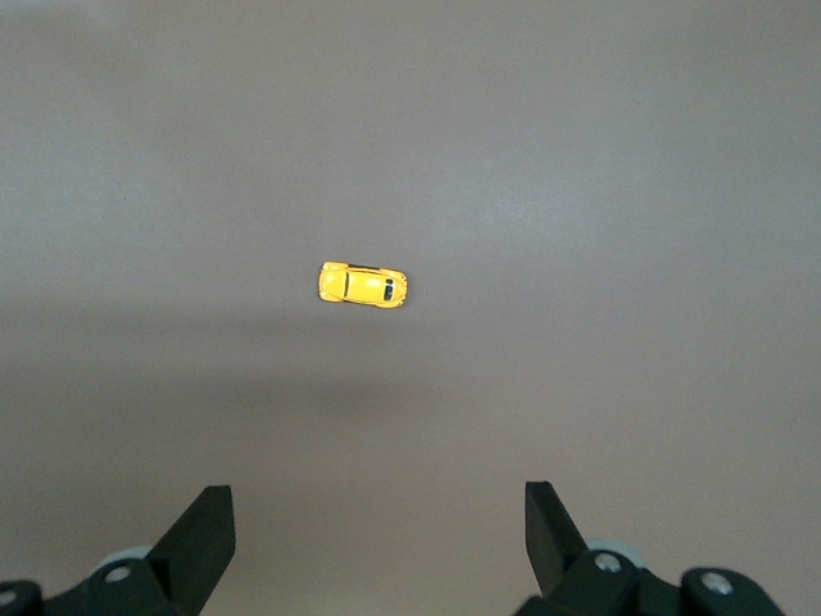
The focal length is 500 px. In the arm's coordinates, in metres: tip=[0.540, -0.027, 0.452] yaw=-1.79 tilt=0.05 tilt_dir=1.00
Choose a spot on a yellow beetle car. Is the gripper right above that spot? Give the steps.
Yellow beetle car: at (380, 288)
Where the gripper would land: (419, 321)
Gap right in the image ≈ -0.045 m
Gap up in the image ≈ 0.044 m
Image right, in the arm's axes = (cos(yaw), sin(yaw)) = (cos(-1.79), sin(-1.79)) = (-0.217, -0.976)
Image up, in the arm's axes = (-sin(yaw), cos(yaw)) = (0.976, -0.217)
Move = gap right * image right + gap up * image up = -0.045 * (-0.217, -0.976) + 0.044 * (0.976, -0.217) = (0.053, 0.034) m
Goal = tip + move = (0.540, -0.027) + (0.053, 0.034) = (0.593, 0.007) m
Distance to move = sqrt(0.053^2 + 0.034^2) = 0.063 m
Lined up (within 0.02 m)? 0.063 >= 0.02, so no
